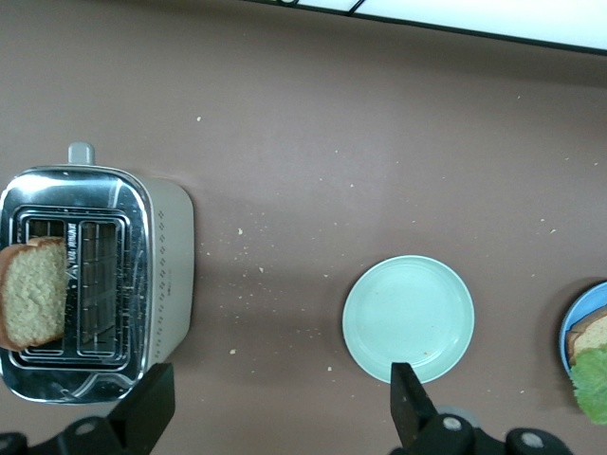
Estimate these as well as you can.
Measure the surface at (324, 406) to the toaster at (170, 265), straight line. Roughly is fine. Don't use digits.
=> Three hundred thirty-two millimetres
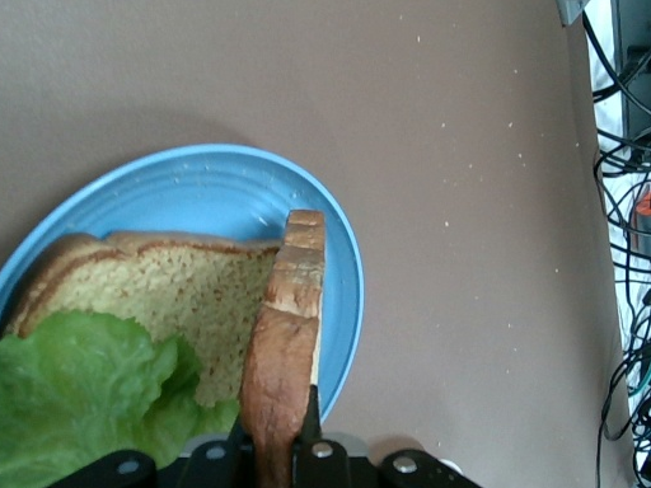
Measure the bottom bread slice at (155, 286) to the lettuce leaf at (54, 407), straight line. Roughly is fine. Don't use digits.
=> Sixty millimetres
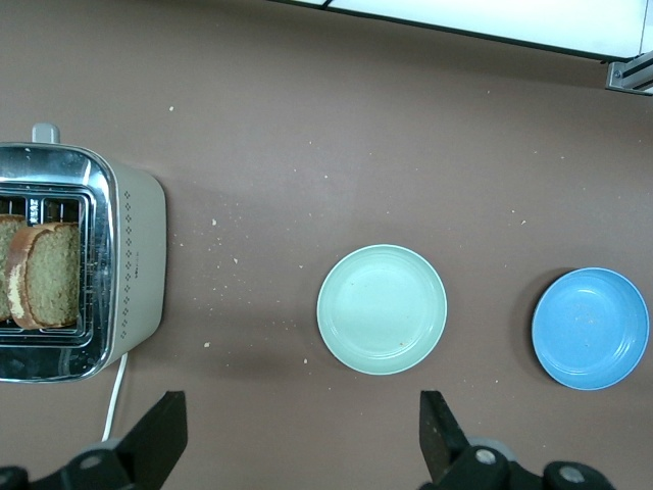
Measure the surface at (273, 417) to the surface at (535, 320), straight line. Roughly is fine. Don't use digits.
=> Four hundred thirty-six millimetres
